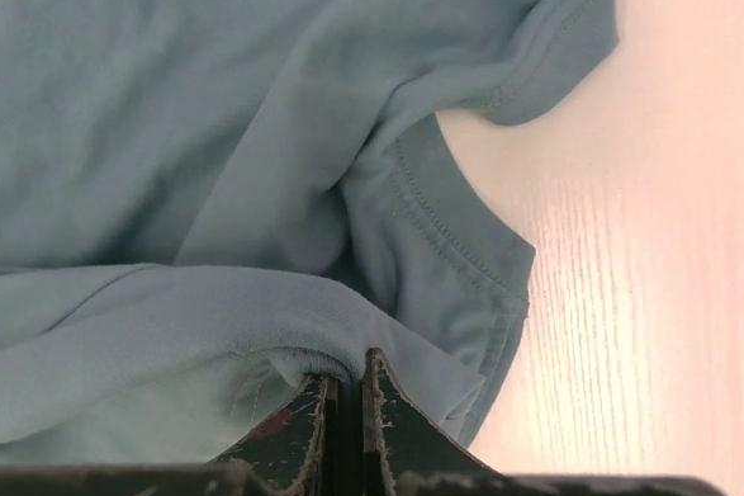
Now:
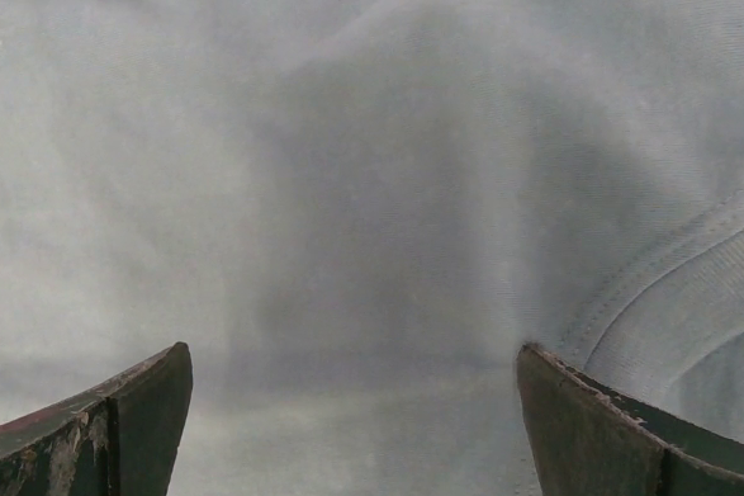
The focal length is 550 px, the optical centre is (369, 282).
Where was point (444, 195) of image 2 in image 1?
out of view
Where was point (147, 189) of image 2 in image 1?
out of view
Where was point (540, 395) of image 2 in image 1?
on the gripper
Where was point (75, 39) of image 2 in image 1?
out of view
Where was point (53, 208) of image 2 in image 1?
out of view
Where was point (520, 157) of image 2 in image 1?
out of view
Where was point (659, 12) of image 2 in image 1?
out of view
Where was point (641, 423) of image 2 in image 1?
on the gripper
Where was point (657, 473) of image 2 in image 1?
on the gripper
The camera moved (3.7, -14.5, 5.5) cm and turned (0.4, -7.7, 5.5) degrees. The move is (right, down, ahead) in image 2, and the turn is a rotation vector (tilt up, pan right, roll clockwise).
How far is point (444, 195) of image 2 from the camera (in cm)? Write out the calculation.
Same point in image 1: out of view, so can't triangulate
Estimated depth ≈ 15.4 cm
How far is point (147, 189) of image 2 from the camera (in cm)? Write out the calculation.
Same point in image 1: out of view, so can't triangulate
Estimated depth ≈ 17.7 cm
